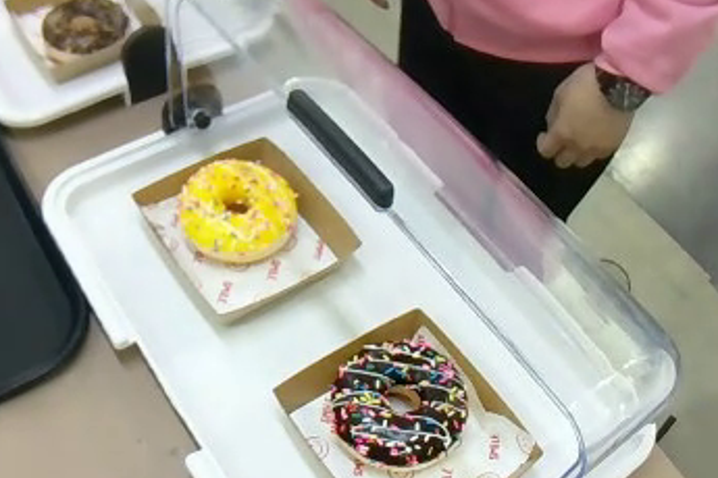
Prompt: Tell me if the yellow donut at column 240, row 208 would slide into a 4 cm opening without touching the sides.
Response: No

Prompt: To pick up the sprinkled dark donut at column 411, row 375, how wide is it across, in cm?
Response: Around 9.3 cm across.

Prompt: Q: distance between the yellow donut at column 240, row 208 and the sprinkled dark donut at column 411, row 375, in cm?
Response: Approximately 20.0 cm.

